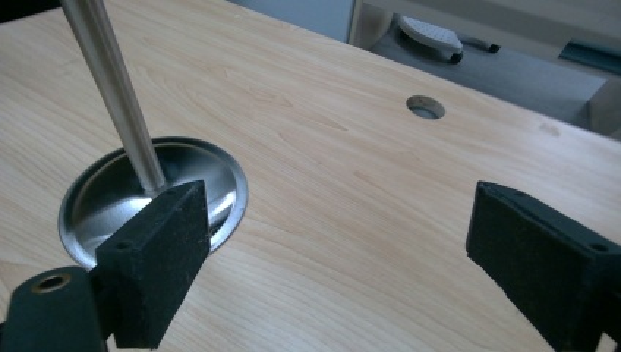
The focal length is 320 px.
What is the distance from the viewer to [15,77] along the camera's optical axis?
358mm

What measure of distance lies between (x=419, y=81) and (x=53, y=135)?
0.431m

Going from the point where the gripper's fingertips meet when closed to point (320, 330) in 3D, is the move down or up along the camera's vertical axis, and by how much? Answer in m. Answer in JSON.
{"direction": "down", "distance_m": 0.095}

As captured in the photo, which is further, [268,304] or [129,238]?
[268,304]

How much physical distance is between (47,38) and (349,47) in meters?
0.413

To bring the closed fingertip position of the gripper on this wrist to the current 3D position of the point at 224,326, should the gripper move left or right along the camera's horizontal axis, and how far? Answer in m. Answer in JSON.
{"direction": "left", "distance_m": 0.065}

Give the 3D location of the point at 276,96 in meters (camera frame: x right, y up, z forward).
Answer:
(-0.040, 0.097, 0.383)

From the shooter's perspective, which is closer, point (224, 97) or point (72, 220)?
point (72, 220)

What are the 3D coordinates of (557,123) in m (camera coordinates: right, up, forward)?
(0.317, 0.067, 0.402)

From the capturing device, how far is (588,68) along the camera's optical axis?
3.629ft

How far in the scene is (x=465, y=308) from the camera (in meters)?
0.233

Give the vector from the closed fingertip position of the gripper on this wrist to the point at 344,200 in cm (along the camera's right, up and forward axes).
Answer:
(2.3, -1.3, 17.6)

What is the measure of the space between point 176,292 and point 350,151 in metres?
0.270

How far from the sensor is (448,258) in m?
0.259

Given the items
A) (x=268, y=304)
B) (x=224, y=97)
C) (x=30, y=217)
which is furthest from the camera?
(x=224, y=97)

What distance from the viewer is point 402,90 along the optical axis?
0.418 metres

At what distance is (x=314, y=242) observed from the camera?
0.843 ft

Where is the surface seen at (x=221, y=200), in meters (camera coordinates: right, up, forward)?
(-0.075, -0.020, 0.273)

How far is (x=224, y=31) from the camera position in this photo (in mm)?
479

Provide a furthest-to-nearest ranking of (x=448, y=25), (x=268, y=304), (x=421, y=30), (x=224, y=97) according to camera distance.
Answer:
1. (x=421, y=30)
2. (x=448, y=25)
3. (x=224, y=97)
4. (x=268, y=304)

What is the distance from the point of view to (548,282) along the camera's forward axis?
0.069 m

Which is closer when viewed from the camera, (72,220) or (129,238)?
(129,238)

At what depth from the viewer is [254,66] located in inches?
16.56

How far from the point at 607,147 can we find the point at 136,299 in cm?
51.0

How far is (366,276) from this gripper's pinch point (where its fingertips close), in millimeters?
150

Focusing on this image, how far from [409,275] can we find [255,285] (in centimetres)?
11.8

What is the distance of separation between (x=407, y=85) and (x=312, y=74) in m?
0.129
